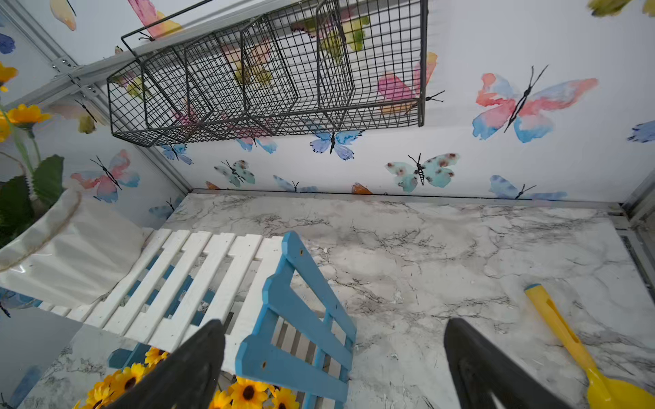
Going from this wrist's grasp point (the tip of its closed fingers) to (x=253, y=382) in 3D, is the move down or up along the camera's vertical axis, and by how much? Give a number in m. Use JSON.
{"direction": "down", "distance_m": 0.127}

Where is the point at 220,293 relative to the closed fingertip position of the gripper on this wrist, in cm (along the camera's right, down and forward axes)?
(-9.1, 1.9, 9.5)

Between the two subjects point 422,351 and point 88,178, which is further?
point 88,178

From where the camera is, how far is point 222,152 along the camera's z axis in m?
0.666

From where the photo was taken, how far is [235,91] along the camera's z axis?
1.599ft

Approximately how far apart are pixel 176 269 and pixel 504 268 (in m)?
0.490

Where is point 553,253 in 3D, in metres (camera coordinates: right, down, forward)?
(0.388, 0.080, 0.395)

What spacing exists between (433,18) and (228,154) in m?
0.567

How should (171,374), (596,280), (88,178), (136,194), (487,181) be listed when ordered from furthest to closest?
(136,194)
(88,178)
(487,181)
(596,280)
(171,374)

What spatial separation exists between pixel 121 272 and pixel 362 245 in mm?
394

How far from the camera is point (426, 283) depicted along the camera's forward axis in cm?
42.0

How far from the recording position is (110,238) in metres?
0.222

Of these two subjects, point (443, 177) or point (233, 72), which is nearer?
point (233, 72)

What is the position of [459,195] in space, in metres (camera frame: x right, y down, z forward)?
(0.300, -0.016, 0.529)

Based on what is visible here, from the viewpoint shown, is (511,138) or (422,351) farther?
(511,138)

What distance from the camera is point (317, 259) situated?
20.16 inches

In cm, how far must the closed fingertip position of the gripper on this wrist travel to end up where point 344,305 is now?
36.5

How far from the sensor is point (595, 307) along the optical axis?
0.336 meters

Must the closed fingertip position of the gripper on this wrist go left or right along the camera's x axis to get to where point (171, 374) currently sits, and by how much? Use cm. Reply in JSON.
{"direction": "left", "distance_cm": 4.8}

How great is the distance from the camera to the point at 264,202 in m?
0.683

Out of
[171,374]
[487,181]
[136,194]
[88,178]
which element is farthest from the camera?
[136,194]

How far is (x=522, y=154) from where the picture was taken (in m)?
0.422

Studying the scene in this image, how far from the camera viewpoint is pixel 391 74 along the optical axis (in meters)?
0.383

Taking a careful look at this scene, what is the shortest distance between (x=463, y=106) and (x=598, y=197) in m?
0.320

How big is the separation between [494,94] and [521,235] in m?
0.244

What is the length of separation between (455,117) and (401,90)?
0.362 ft

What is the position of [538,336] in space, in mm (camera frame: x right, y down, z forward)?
(305, 181, 333)
